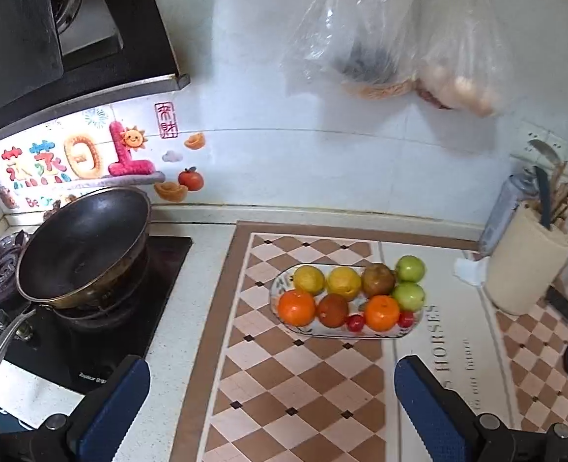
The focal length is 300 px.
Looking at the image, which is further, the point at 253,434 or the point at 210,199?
the point at 210,199

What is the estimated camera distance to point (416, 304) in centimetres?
46.6

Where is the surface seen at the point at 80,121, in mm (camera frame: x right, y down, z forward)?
(-465, -274, 553)

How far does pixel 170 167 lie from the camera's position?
2.089ft

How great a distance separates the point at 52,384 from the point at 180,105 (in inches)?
23.35

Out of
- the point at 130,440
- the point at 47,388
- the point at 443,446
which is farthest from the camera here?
the point at 47,388

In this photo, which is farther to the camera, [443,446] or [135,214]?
[135,214]

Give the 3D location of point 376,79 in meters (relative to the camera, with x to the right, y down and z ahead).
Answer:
(0.136, -0.227, 0.391)

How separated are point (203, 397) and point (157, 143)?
51.4 cm

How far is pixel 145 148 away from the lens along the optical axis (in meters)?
0.61

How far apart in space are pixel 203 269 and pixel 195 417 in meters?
0.30

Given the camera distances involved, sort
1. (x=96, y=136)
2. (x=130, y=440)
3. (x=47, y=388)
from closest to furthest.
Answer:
1. (x=130, y=440)
2. (x=47, y=388)
3. (x=96, y=136)

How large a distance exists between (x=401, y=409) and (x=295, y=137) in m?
0.52

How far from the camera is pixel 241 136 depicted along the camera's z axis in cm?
58.2

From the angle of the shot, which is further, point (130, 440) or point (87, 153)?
point (87, 153)

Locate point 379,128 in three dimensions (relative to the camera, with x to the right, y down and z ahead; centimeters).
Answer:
(18.4, -20.3, 54.3)

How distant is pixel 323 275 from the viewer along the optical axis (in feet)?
1.73

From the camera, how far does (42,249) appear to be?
19.25 inches

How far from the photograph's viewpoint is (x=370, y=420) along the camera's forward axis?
36.7 cm

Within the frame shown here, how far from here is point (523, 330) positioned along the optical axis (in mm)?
466

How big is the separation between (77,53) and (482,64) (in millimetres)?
654

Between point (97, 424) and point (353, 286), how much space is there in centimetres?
46.9

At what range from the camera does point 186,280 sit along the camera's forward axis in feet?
1.90
